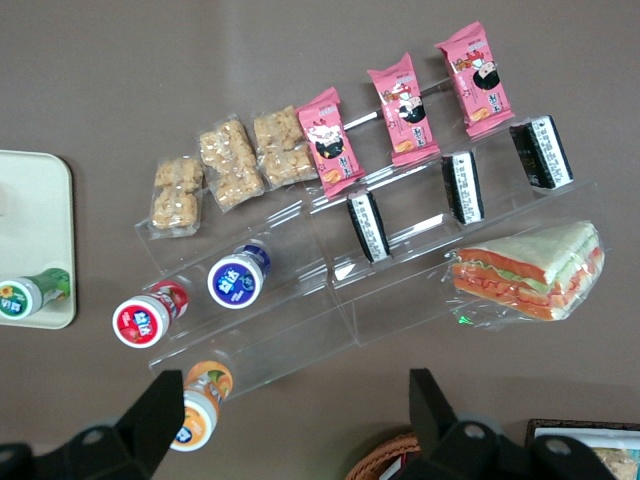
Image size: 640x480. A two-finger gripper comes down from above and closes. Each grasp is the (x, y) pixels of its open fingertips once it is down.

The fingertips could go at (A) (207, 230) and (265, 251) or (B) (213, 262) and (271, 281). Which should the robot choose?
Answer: B

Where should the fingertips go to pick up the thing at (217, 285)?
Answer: [[216, 252], [266, 299]]

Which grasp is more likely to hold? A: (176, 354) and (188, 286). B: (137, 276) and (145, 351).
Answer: B

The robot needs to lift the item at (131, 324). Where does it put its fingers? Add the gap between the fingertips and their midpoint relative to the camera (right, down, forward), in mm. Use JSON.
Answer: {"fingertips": [[129, 288], [172, 339]], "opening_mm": 75, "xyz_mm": [-197, 84, 436]}

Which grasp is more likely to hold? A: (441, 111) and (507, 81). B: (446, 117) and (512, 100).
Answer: A

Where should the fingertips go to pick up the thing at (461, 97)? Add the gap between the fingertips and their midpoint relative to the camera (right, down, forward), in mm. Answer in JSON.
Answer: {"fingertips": [[436, 98], [504, 74]], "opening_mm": 88, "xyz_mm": [183, -193, 479]}

